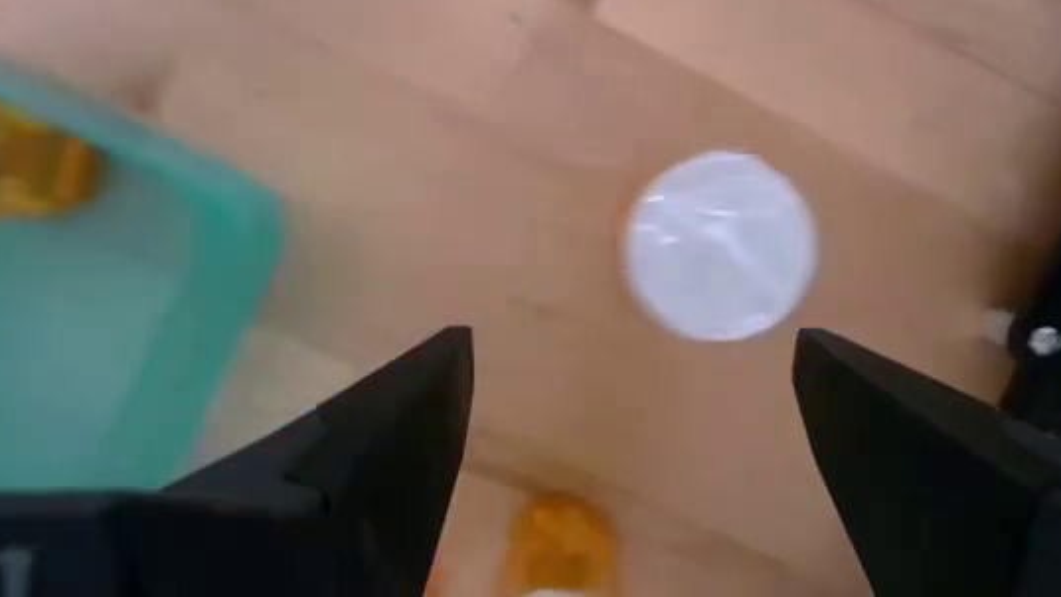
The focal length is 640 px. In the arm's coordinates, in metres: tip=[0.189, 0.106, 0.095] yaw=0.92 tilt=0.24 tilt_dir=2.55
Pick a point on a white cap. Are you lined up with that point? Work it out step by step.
White cap: at (724, 232)
Where the gripper would land: (618, 254)
Gap right in the image: about 0.023 m
Gap up in the image: about 0.014 m
Image right, in the arm's axes = (cos(yaw), sin(yaw)) = (cos(0.92), sin(0.92)) = (0.606, 0.796)
Image up, in the arm's axes = (-sin(yaw), cos(yaw)) = (-0.796, 0.606)
Move = gap right * image right + gap up * image up = 0.023 * (0.606, 0.796) + 0.014 * (-0.796, 0.606) = (0.003, 0.027) m
Target = tip + move = (0.189, 0.106) + (0.003, 0.027) = (0.192, 0.133) m
Distance to move = sqrt(0.003^2 + 0.027^2) = 0.027 m
Lined up (within 0.02 m)? 0.027 >= 0.02, so no
